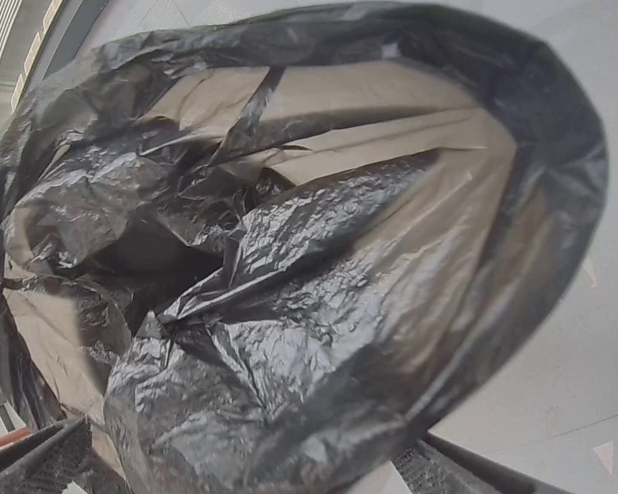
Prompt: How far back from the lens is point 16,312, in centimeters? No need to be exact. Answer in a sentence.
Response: Its depth is about 13 cm.

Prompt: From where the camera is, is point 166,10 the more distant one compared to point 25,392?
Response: yep

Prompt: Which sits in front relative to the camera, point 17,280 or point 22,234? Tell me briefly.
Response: Should be point 22,234.

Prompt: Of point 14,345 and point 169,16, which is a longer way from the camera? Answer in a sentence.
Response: I think point 169,16.

